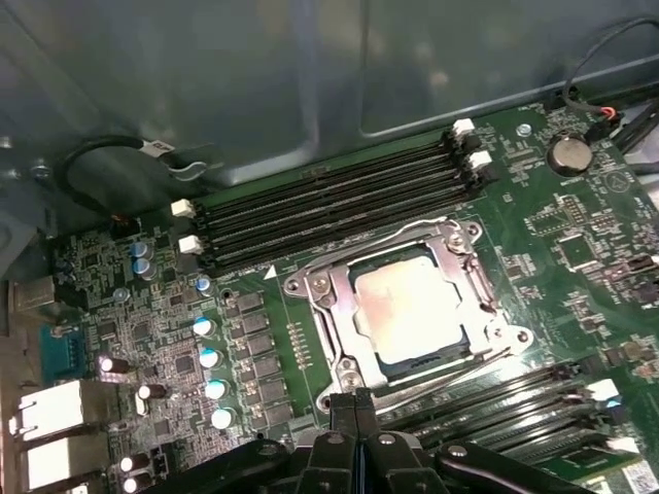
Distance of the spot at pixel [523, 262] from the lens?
20.0 centimetres
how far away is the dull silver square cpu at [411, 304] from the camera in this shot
18.6 centimetres
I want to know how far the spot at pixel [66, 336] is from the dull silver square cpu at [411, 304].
16.0 centimetres
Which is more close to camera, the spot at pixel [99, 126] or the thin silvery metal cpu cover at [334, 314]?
the spot at pixel [99, 126]
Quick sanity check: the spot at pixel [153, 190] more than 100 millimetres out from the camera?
yes
